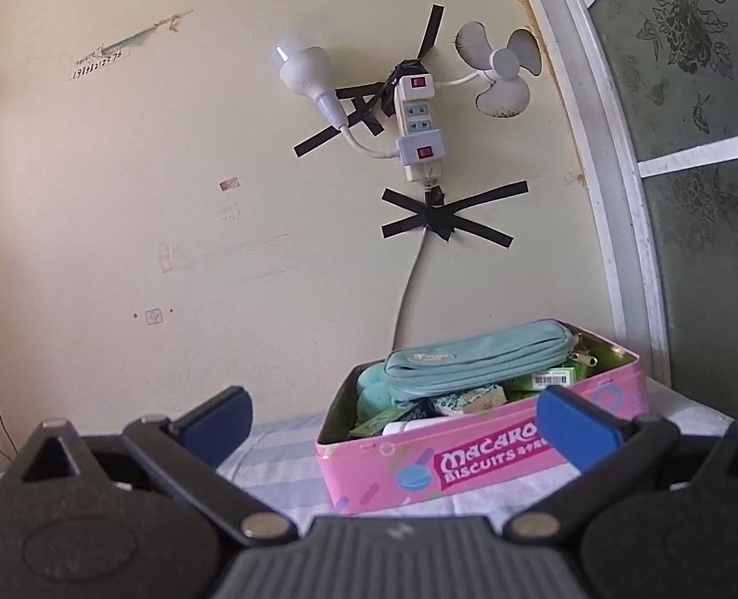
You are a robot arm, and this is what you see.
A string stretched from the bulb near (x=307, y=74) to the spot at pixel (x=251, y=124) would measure 141 mm.
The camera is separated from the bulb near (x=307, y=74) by 599 mm.
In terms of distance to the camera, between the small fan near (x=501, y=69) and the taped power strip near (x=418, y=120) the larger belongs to the taped power strip.
